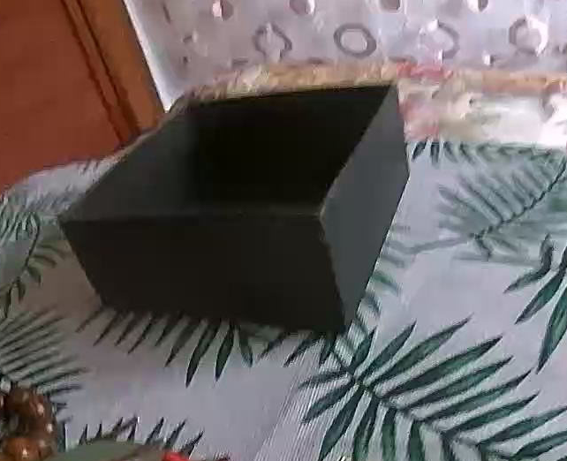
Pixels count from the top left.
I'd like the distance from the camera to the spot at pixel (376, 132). 0.238 m.
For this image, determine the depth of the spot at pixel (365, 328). 0.208 m.
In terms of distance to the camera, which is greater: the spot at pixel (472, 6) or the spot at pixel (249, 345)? The spot at pixel (472, 6).
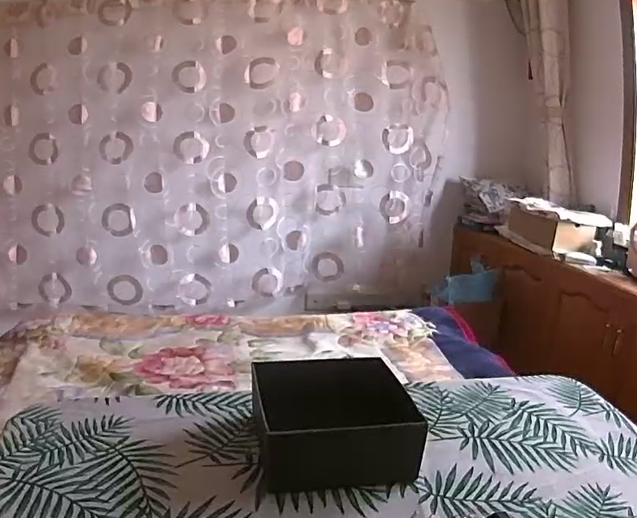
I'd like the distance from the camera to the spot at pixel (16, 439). 0.383 m.
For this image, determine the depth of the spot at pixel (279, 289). 2.311 m.
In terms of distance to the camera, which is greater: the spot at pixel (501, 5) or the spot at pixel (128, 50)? The spot at pixel (501, 5).
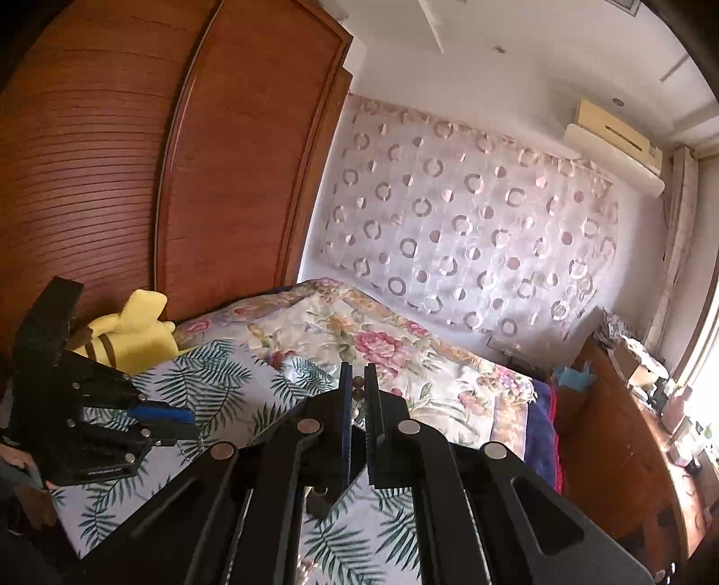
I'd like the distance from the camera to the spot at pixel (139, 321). 0.538 m.
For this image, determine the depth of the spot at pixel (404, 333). 1.368 m.
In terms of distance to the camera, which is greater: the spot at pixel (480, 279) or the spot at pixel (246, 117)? The spot at pixel (480, 279).
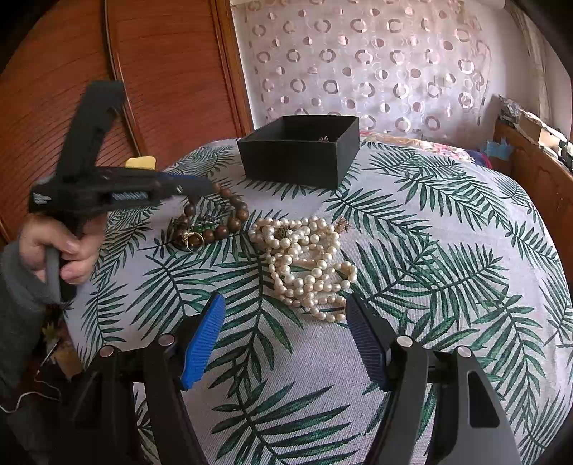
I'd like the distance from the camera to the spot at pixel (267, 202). 0.240 m.
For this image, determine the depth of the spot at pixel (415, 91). 1.317 m.
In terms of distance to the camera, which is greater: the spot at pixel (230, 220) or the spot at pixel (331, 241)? The spot at pixel (230, 220).
